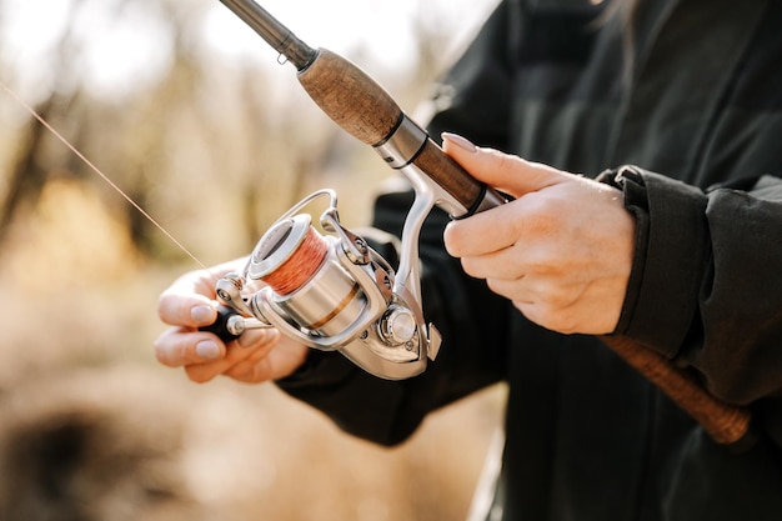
Straight-line distance, point column 758, row 165 to the spinning reel at column 335, row 290: 25.6 centimetres.
In this image, the depth of the spinning reel is roughly 58.9 centimetres.
The range from the camera to point column 758, row 165 is 68.1 centimetres.
Point column 753, row 81 has a depth from the camera of 70.4 centimetres.
The picture puts point column 615, row 390 at a depth of 75.2 centimetres.
